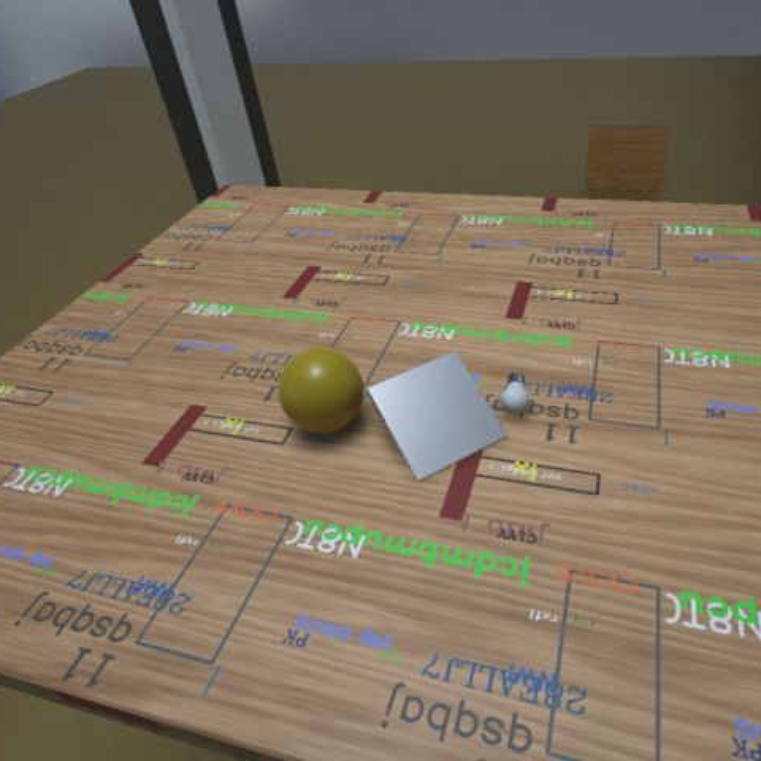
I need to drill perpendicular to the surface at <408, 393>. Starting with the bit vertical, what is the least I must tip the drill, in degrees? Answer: about 28°
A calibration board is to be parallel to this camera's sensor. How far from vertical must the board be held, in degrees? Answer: about 39°
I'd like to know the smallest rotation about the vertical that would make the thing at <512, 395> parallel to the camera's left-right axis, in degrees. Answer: about 78°
